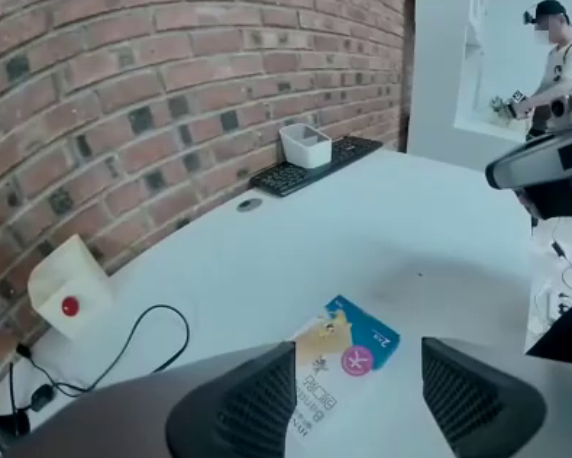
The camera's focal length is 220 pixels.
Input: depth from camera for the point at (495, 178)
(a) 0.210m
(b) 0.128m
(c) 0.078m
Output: (b)
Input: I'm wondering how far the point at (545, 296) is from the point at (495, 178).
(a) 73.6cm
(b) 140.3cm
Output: (b)
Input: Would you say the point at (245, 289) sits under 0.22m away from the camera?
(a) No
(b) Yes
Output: (a)
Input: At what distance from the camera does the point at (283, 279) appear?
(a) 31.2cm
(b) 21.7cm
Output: (a)
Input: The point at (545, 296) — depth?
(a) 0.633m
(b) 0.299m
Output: (a)
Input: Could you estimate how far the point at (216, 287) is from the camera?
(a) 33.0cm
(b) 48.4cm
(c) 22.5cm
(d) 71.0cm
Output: (a)
